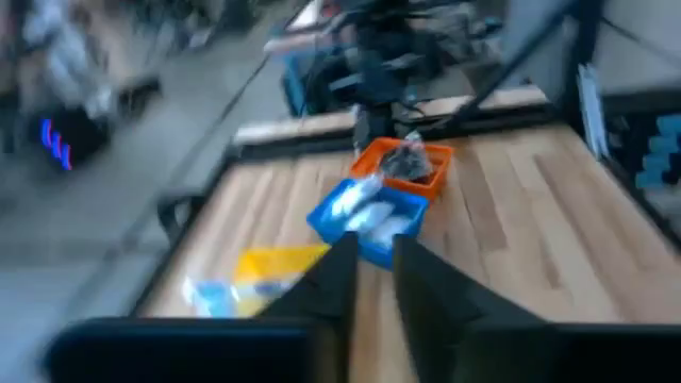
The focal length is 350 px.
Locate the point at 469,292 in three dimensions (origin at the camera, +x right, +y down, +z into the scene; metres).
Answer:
(0.025, 0.019, 0.068)

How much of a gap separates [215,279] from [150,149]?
9.397 ft

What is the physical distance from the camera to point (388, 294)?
0.458 metres

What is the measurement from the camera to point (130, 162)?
2824mm

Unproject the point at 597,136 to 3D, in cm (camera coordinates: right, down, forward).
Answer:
(45.8, -10.4, 61.2)

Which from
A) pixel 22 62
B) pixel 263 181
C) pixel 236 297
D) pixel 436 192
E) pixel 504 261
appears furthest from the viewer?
pixel 22 62

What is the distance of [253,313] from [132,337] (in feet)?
1.291

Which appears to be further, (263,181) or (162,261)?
(263,181)

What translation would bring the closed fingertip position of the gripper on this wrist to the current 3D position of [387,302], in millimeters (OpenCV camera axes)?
(49, 122, 338)

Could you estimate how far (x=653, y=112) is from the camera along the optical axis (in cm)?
63.2

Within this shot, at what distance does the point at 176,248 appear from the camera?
1.940ft

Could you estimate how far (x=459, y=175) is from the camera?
62.6 centimetres

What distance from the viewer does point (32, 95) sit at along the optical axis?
2981 millimetres

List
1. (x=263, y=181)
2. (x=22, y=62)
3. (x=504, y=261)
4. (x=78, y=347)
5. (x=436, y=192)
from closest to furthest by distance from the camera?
(x=78, y=347)
(x=504, y=261)
(x=436, y=192)
(x=263, y=181)
(x=22, y=62)

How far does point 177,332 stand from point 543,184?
644 mm

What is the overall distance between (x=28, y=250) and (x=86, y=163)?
42.01 inches

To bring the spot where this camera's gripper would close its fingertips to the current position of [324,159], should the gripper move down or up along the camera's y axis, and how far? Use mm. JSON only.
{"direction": "up", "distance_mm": 95}

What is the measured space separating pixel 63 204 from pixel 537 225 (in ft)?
9.955

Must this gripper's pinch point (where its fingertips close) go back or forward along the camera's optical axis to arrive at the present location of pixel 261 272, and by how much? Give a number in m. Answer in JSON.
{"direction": "forward", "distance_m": 0.351}

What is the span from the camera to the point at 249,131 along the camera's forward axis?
0.856 m

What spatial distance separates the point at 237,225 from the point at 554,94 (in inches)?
26.74

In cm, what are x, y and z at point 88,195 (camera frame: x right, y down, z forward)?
(-187.5, 0.5, 251.9)

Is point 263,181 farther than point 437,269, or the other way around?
point 263,181

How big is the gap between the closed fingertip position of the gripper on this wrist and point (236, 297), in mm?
346

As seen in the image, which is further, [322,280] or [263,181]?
[263,181]

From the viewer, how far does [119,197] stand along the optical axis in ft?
7.955

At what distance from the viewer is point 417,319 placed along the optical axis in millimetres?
78
